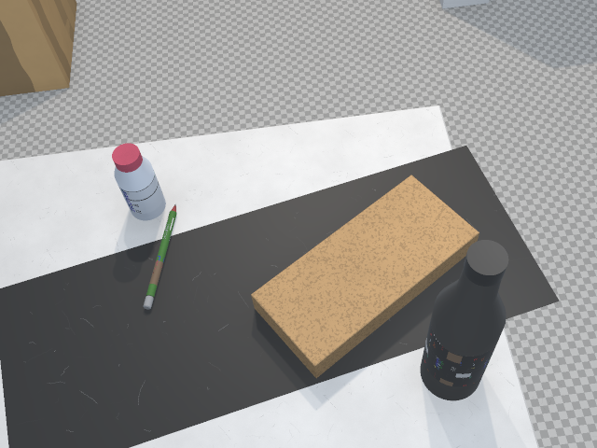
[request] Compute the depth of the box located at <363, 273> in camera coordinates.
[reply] Around 73.6 cm.
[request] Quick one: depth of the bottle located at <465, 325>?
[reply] Around 56.5 cm.
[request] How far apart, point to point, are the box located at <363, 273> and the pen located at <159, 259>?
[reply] Around 23.0 cm.
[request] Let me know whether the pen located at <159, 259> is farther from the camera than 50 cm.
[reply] Yes.
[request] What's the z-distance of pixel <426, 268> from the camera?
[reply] Around 73.5 cm.
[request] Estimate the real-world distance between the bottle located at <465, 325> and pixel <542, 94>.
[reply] Around 147.6 cm.
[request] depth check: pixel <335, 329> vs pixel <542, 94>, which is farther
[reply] Pixel <542, 94>.
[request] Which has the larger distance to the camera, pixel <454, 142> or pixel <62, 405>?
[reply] Pixel <454, 142>.
